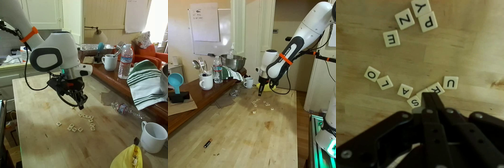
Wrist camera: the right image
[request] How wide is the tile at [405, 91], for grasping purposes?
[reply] 1.9 cm
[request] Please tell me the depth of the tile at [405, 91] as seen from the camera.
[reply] 25.8 cm
